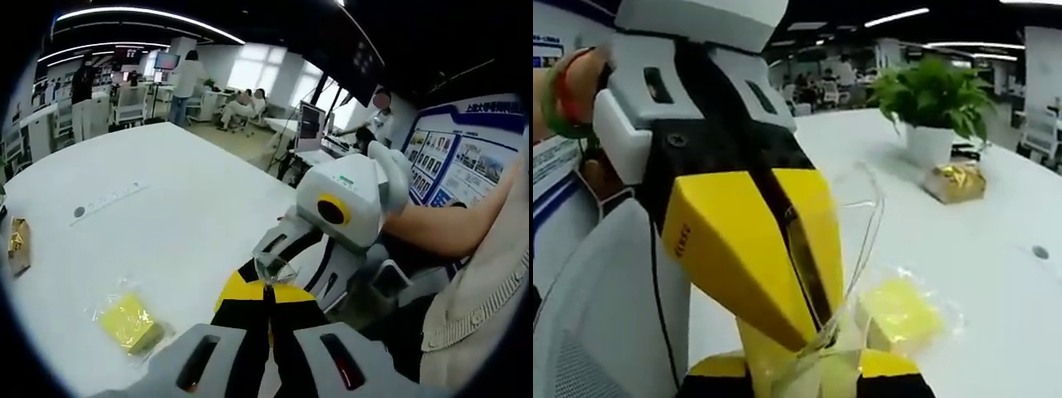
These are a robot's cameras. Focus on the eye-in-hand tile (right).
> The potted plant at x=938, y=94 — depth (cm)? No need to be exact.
59cm
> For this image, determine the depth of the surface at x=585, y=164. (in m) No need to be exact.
1.44m
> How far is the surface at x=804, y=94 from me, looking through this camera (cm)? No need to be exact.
540cm
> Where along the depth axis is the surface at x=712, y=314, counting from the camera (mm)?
334mm
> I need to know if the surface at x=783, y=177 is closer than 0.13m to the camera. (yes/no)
yes
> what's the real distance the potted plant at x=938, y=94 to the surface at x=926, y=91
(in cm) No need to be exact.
3cm
